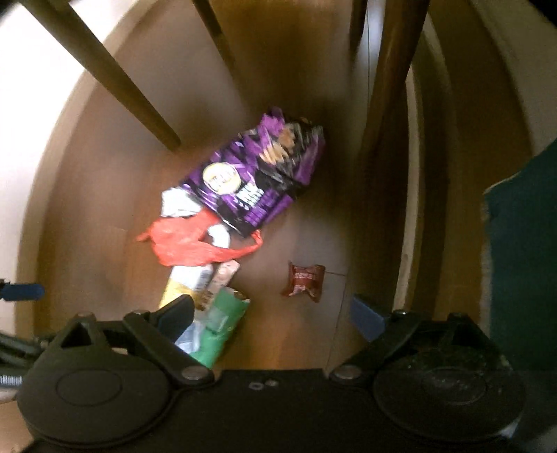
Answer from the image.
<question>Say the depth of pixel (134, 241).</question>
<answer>45.5 centimeters</answer>
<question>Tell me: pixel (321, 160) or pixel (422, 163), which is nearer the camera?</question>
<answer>pixel (422, 163)</answer>
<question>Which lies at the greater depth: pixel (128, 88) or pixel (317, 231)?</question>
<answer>pixel (317, 231)</answer>
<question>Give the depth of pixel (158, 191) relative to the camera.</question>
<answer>45.7 centimeters</answer>
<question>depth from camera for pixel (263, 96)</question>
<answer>44.6 centimeters</answer>
